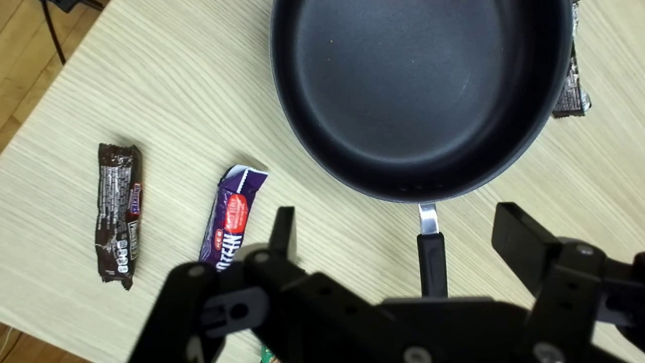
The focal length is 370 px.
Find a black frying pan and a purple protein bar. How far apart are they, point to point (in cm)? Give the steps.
Black frying pan: pixel (420, 81), depth: about 38.1 cm
Purple protein bar: pixel (243, 179), depth: about 34.5 cm
Gap in the image plane: about 20.2 cm
Depth gap = 38.1 - 34.5 = 3.6 cm
Total distance = sqrt(gap in the image plane^2 + depth gap^2) = sqrt(20.2^2 + 3.6^2) = 20.5 cm
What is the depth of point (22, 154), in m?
0.326
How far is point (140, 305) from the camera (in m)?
0.380
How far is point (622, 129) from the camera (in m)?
0.448
